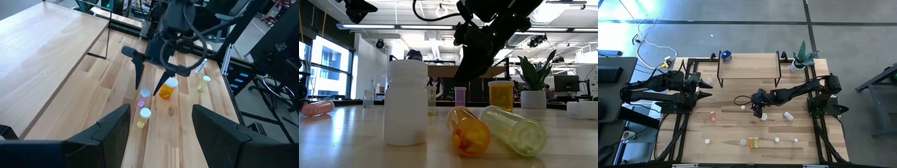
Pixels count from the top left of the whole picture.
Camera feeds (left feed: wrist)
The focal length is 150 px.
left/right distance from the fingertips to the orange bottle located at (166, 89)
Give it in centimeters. 4.1 to the right
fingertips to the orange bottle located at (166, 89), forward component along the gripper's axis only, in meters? 0.350
